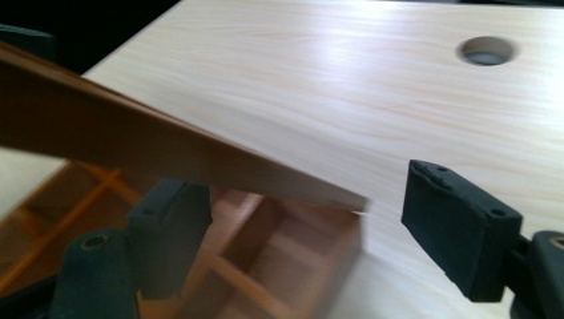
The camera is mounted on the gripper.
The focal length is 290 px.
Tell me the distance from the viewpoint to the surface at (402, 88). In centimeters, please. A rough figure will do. Looks like 29 cm.
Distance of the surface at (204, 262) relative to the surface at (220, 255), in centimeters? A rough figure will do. My estimate is 1 cm.
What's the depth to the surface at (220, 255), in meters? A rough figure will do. It's about 0.17 m away.
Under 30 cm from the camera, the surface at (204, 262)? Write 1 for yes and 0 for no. 1
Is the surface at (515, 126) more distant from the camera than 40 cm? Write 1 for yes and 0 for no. 0
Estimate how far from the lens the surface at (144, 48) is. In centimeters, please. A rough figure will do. The depth is 50 cm.
